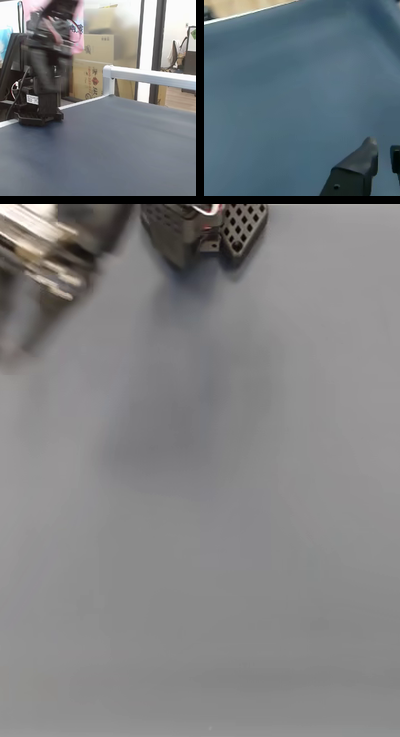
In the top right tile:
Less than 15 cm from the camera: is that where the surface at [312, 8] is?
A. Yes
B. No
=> B. No
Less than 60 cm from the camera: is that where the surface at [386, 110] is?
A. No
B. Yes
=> B. Yes
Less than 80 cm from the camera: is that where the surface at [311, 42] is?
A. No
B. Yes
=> B. Yes
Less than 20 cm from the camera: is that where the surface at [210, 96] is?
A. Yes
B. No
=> B. No
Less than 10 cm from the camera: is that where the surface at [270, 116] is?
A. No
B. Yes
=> A. No
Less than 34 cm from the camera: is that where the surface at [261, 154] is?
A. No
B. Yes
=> B. Yes
